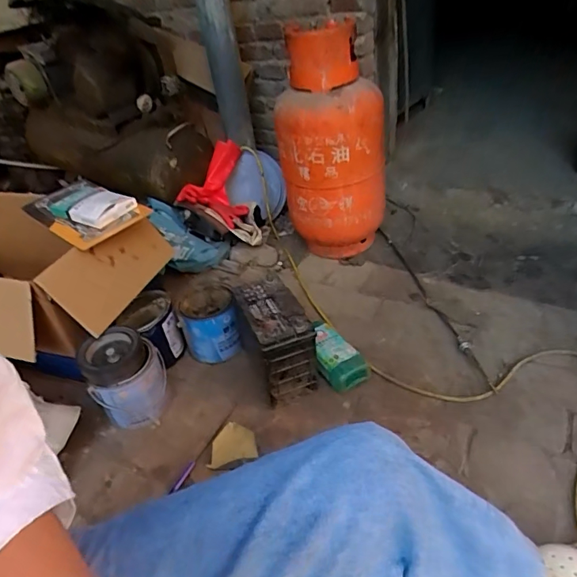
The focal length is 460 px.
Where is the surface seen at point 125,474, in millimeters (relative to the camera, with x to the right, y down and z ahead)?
(-357, 407, 1003)

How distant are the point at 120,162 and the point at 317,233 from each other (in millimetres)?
830

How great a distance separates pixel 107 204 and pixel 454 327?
94.4cm

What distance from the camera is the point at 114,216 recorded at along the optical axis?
1.147 metres

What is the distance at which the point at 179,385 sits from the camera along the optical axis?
1176 millimetres

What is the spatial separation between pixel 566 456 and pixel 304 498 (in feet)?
2.412

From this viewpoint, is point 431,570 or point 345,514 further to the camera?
point 431,570

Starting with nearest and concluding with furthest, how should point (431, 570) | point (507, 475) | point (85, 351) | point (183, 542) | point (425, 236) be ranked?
point (183, 542), point (431, 570), point (507, 475), point (85, 351), point (425, 236)

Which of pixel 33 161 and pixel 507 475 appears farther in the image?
pixel 33 161

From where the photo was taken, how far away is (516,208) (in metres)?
1.484

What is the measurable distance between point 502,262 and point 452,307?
0.235m

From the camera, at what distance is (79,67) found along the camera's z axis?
5.468ft

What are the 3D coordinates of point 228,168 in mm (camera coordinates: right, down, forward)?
(-244, -492, 1877)

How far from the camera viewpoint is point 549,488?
85.0 centimetres

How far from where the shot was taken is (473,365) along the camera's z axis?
110.2cm

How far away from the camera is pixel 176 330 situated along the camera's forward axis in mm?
1210

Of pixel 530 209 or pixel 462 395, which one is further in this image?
pixel 530 209

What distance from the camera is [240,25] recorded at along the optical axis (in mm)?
1888

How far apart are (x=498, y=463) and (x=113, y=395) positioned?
0.813 m

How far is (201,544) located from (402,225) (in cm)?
140.1

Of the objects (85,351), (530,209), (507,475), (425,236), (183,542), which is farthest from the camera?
(425,236)

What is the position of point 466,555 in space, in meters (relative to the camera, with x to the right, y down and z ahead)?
(0.208, 0.312, 0.536)

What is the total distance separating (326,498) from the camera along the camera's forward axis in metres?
0.400
